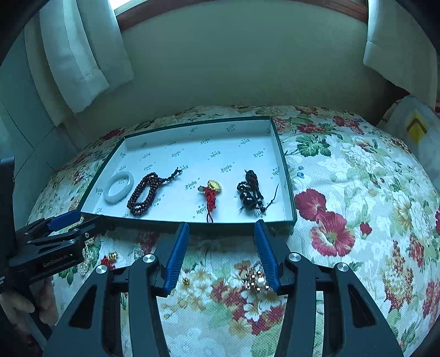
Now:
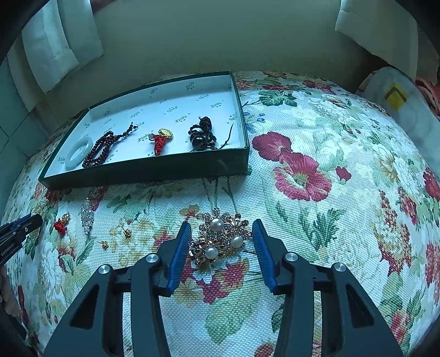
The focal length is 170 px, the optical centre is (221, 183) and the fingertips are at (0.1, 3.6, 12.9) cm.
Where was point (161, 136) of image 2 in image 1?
[211, 190]
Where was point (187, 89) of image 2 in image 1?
[227, 131]
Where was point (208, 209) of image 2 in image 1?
[258, 264]
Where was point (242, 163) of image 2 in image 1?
[288, 228]
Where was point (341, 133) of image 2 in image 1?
[368, 185]
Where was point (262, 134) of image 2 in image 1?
[302, 192]
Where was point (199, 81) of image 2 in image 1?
[239, 124]
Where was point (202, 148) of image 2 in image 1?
[252, 208]
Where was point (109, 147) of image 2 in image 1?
[155, 191]
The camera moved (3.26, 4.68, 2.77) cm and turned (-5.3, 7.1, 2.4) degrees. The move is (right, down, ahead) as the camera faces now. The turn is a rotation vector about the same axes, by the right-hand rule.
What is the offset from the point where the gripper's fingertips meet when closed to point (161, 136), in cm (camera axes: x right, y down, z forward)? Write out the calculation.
Same point in image 1: (211, 190)
Lens distortion: too large to triangulate
Estimated depth ≈ 19.0 cm
Right of the camera ≈ -7.4 cm
Down from the camera ≈ -5.7 cm
Offset = (right, down, depth) - fingertips = (-7.4, -5.7, 19.0) - (0.1, 3.6, 12.9) = (-7.5, -9.3, 6.1) cm
Between the fingers? no
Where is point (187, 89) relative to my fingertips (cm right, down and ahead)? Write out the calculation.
Same point in image 1: (227, 131)
Lens distortion: too large to triangulate
Estimated depth ≈ 27.5 cm
Right of the camera ≈ -6.5 cm
Down from the camera ≈ -17.7 cm
Offset = (right, down, depth) - fingertips = (-6.5, -17.7, 27.5) - (0.1, 3.6, 12.9) = (-6.6, -21.3, 14.6) cm
Between the fingers? no
